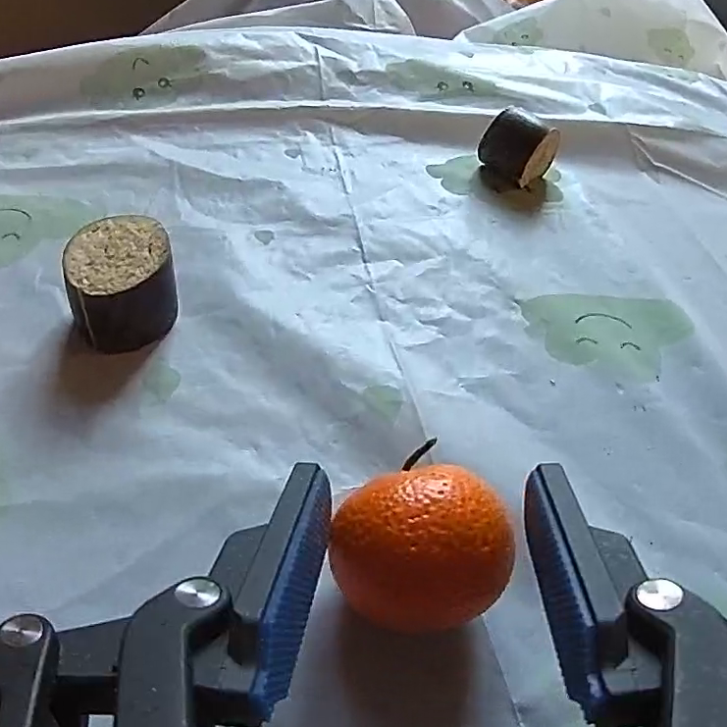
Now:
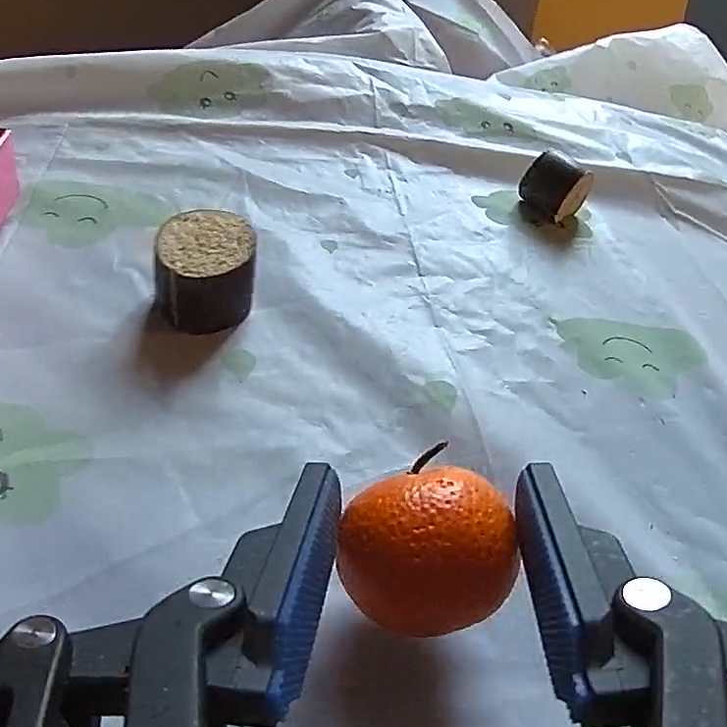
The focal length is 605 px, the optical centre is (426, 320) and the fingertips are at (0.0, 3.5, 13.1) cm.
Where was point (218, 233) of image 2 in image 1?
[128, 242]
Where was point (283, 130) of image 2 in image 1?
[219, 114]
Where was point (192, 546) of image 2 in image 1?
[117, 592]
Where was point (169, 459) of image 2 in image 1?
[88, 498]
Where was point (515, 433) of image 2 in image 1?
[469, 438]
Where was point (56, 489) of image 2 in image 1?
out of view
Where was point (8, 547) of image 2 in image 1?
out of view
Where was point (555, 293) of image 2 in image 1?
[520, 268]
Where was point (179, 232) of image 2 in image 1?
[88, 244]
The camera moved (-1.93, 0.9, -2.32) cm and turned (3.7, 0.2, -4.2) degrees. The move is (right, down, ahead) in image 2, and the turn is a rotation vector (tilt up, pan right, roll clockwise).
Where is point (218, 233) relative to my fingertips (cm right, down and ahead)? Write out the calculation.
In image 1: (128, 242)
Lens distortion: too large to triangulate
Depth by eye ≈ 18.9 cm
Right of the camera ≈ -6.8 cm
Down from the camera ≈ -2.8 cm
From the fingertips = (right, down, depth) - fingertips = (-6.8, -2.8, 18.9) - (0.0, 3.5, 13.1) = (-6.8, -6.3, 5.8) cm
Between the fingers? no
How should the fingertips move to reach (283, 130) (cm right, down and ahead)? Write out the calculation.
In image 1: (219, 114)
Lens distortion: too large to triangulate
Depth by eye ≈ 29.3 cm
Right of the camera ≈ -7.3 cm
Down from the camera ≈ -9.7 cm
From the fingertips = (right, down, depth) - fingertips = (-7.3, -9.7, 29.3) - (0.0, 3.5, 13.1) = (-7.3, -13.2, 16.2) cm
Between the fingers? no
